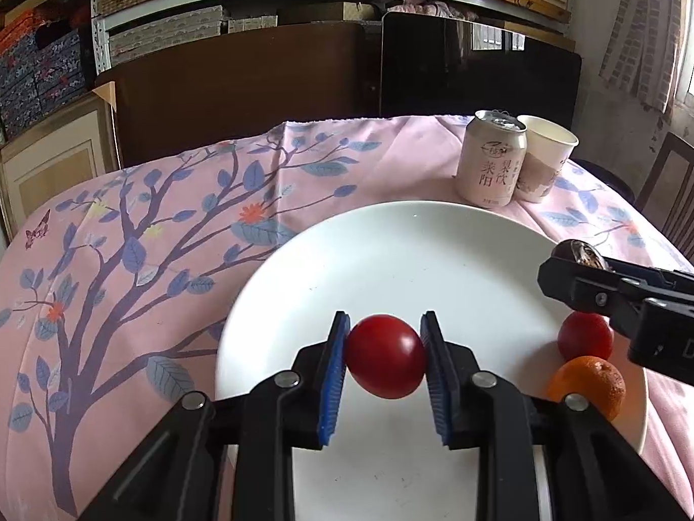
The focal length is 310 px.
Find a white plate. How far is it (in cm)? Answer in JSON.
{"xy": [384, 499], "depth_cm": 11.1}
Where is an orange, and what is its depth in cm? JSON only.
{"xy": [594, 378], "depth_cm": 12.3}
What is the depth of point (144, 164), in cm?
33.3
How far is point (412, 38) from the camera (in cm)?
81.2
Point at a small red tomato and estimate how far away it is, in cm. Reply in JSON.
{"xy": [384, 353], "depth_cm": 9.8}
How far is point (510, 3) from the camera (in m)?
0.881
